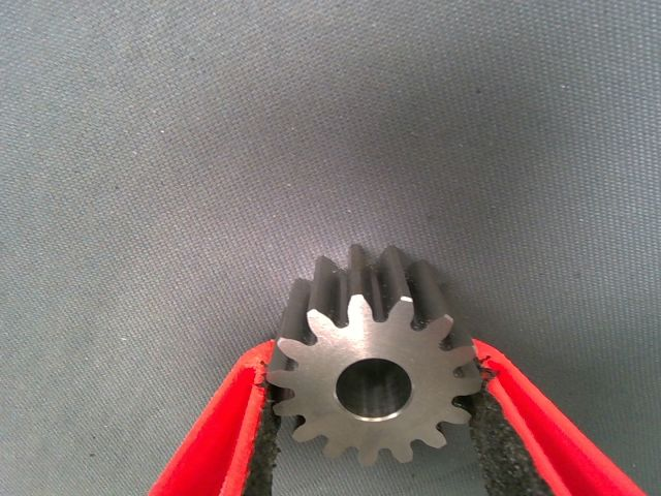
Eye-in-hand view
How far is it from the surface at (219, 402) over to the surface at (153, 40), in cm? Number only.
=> 6.9
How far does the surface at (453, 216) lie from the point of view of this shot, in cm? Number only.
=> 8.7
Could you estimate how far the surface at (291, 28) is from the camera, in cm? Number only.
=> 7.4
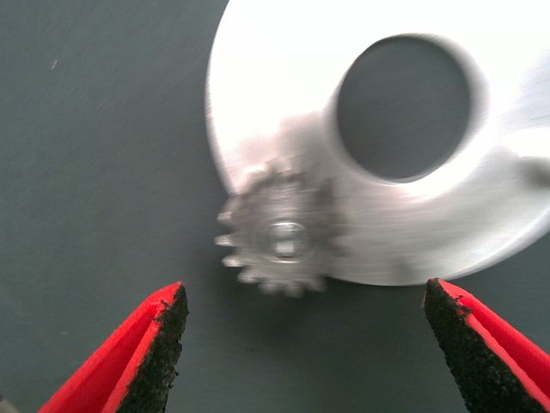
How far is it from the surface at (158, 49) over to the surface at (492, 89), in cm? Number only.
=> 11.8
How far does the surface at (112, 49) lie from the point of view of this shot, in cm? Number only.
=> 12.2
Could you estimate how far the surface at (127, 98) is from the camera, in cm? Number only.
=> 12.7
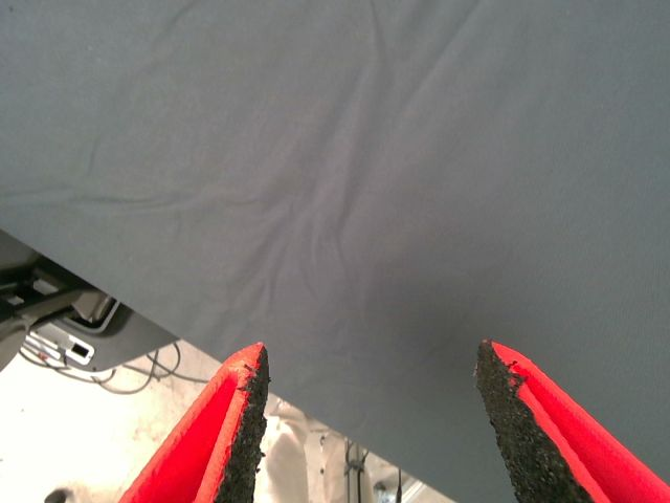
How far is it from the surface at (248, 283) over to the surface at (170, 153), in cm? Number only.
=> 11.3
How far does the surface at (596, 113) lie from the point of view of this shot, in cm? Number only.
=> 28.2
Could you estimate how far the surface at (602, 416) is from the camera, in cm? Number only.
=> 35.9
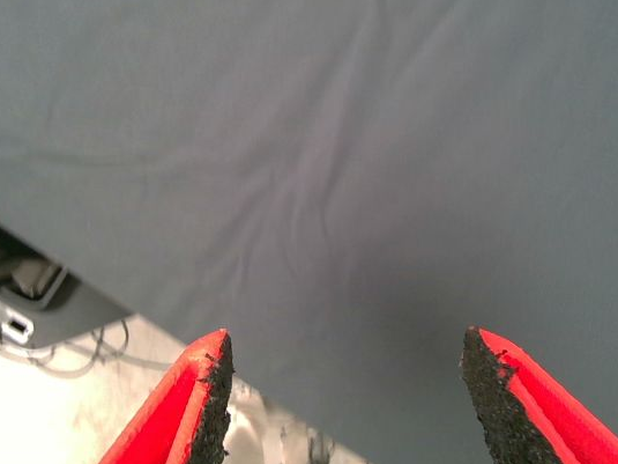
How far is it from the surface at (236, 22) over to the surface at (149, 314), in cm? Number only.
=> 21.3
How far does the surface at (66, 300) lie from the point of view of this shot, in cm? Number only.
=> 94.1
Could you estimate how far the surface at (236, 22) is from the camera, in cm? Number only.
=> 27.2
